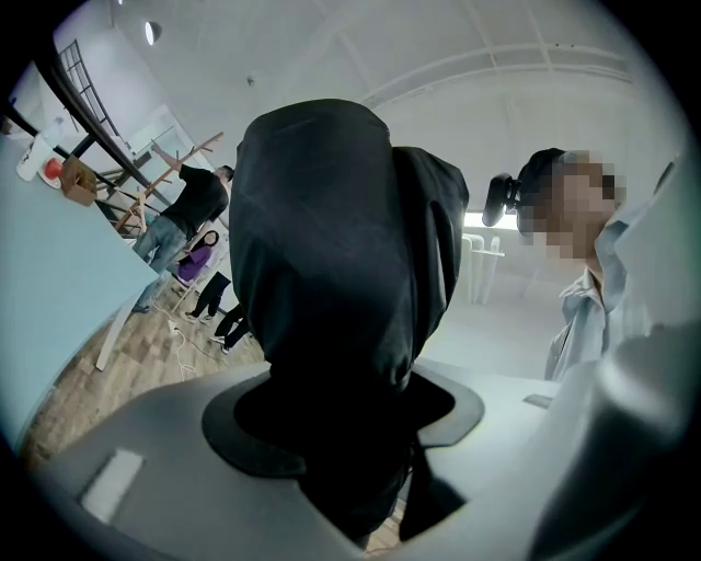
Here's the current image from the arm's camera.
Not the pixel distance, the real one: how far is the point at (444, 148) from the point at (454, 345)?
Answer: about 266.9 centimetres
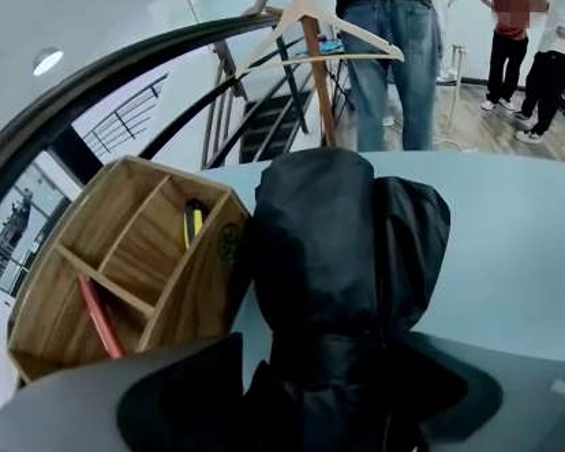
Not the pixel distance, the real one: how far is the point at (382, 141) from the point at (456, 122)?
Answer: about 129.4 centimetres
